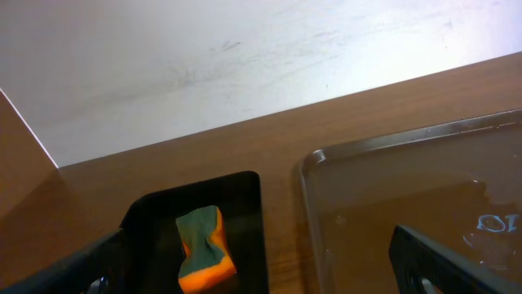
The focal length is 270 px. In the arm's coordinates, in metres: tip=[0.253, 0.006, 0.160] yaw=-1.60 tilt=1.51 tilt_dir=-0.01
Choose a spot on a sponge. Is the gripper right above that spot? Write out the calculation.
Sponge: pixel (207, 269)
Going straight down, the gripper lands: below the image
Gap right in the image ≈ -0.093 m
Gap up in the image ≈ 0.107 m
Image right, in the arm's axes = (cos(yaw), sin(yaw)) = (cos(-1.60), sin(-1.60)) = (-0.029, -1.000)
Image up, in the arm's axes = (-sin(yaw), cos(yaw)) = (1.000, -0.029)
Move = gap right · image right + gap up · image up = -0.093 · (-0.029, -1.000) + 0.107 · (1.000, -0.029) = (0.110, 0.090) m
Target = tip + move = (0.253, 0.006) + (0.110, 0.090) = (0.363, 0.096) m
Length of the move = √(0.110² + 0.090²) = 0.142 m
Lined up (within 0.02 m)? 0.142 ≥ 0.02, so no
